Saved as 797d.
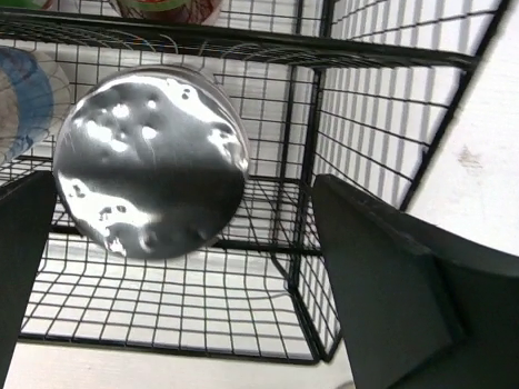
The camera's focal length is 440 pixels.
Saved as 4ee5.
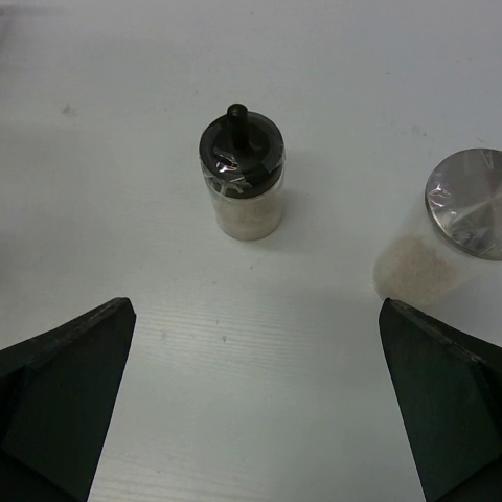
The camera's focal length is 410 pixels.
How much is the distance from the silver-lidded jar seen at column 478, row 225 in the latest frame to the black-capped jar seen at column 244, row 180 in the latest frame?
~148 mm
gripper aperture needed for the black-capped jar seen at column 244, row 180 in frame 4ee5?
~59 mm
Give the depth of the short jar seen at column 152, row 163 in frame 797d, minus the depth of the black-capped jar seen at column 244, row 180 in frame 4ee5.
-165 mm
